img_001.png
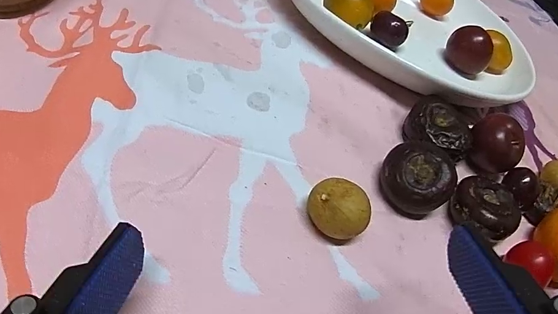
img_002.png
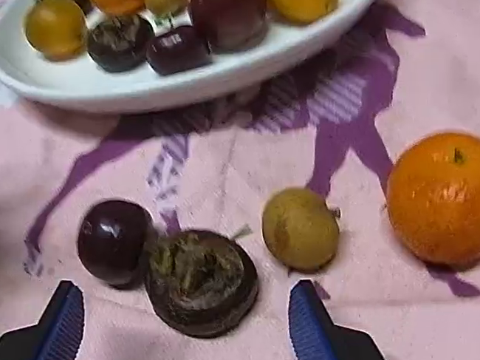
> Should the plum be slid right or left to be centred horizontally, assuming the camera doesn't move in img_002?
right
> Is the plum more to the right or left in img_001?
right
